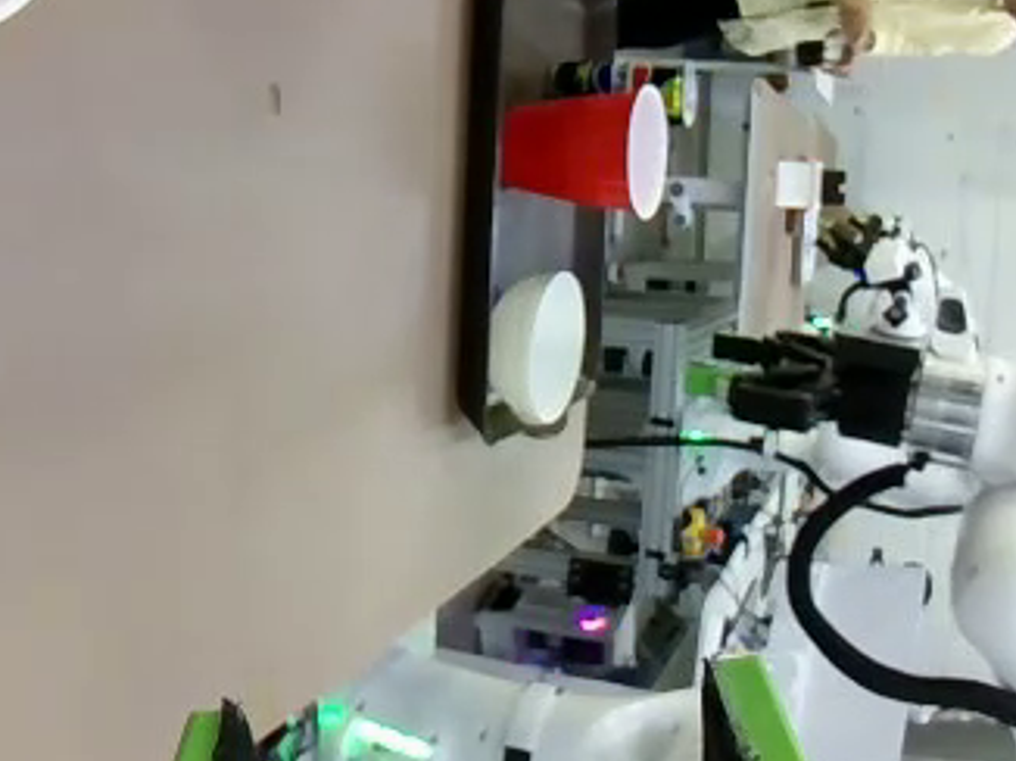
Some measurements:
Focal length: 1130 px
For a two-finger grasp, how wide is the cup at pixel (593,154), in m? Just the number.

0.077

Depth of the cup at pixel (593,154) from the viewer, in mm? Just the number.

796

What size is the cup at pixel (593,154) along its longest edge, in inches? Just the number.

5.0

